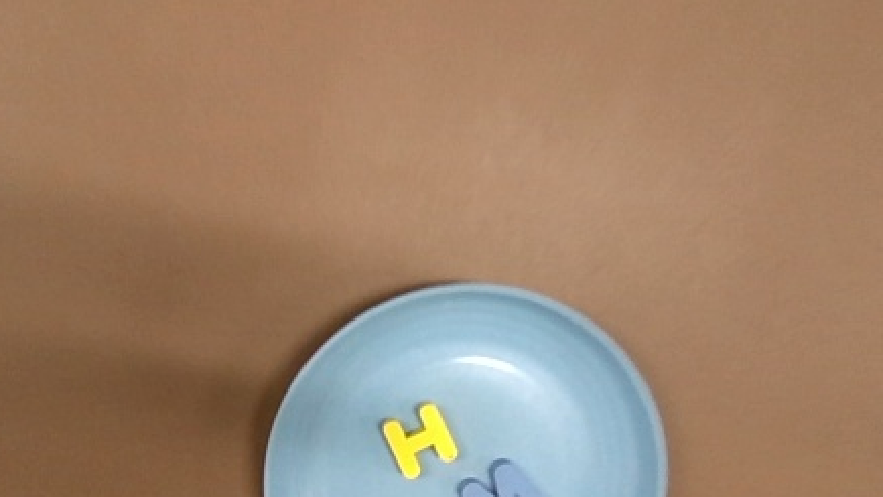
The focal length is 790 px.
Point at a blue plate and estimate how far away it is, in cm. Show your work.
Position in the image: (542, 477)
Endpoints: (266, 477), (664, 477)
Apparent span = 664 − 266 = 398 px
Physical span ≈ 19.6 cm
Depth = focal length × physical span / apparent span = 790 × 19.6 / 398 = 38.9 cm
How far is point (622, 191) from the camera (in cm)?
39.6
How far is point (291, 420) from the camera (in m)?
0.374
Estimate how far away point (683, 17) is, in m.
0.387
